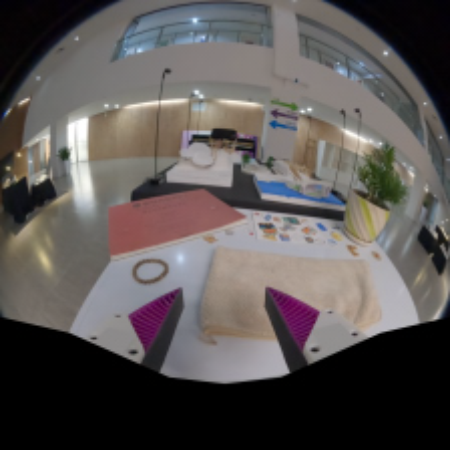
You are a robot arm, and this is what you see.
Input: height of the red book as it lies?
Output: It stands 1.6 centimetres high.
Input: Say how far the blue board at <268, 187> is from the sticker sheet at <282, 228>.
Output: roughly 35.6 centimetres
